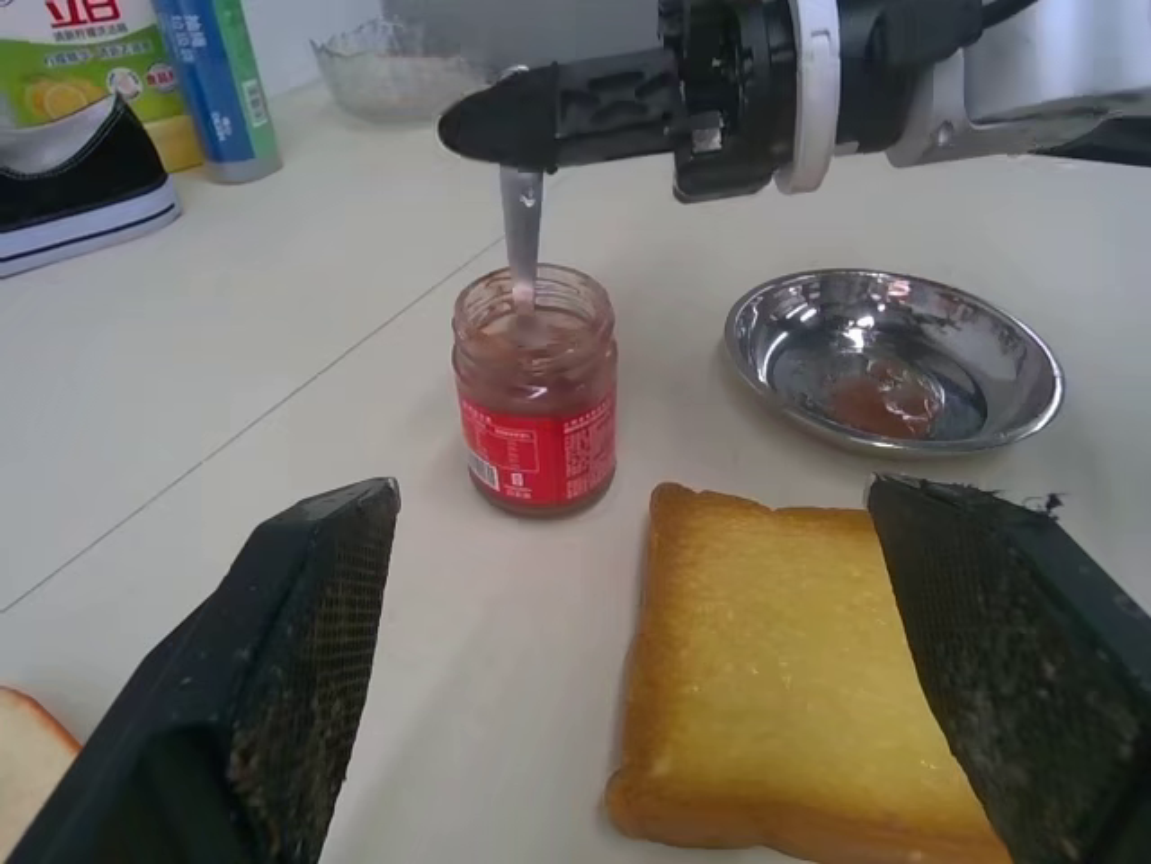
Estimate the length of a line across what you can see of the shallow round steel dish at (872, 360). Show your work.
Physical span ~ 13.5 cm
Edge pixels: (726, 329), (1062, 400)
Apparent span = sqrt((1062 - 726)**2 + (400 - 329)**2) = 343 px
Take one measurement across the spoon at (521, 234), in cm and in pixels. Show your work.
Physical span ~ 4.6 cm
Edge pixels: (521, 171), (521, 314)
Apparent span = 314 - 171 = 143 px
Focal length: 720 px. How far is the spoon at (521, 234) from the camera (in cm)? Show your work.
Depth = focal length * physical span / apparent span = 720 * 4.6 / 143 = 23.2 cm
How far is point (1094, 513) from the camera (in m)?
0.26
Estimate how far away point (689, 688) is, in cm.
19.0
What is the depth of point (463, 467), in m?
0.29
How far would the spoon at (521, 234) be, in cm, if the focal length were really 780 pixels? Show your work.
Depth = focal length * physical span / apparent span = 780 * 4.6 / 143 = 25.1 cm
